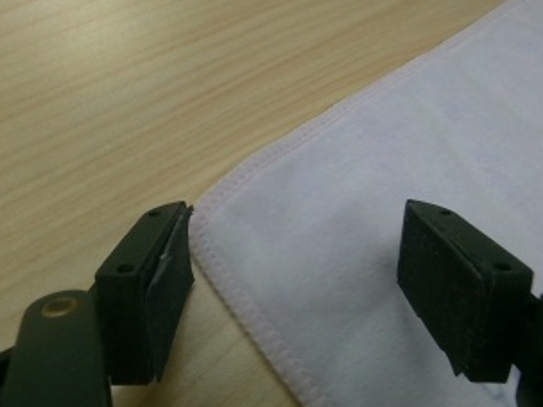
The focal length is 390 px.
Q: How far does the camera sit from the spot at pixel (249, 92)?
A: 14.5 cm.
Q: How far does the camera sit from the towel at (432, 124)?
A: 15.5 cm.
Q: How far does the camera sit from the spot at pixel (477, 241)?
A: 7.7 cm.
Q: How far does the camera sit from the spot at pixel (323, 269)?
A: 9.9 cm.
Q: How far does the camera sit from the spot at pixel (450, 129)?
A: 15.5 cm.
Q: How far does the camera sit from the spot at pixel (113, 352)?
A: 7.0 cm.
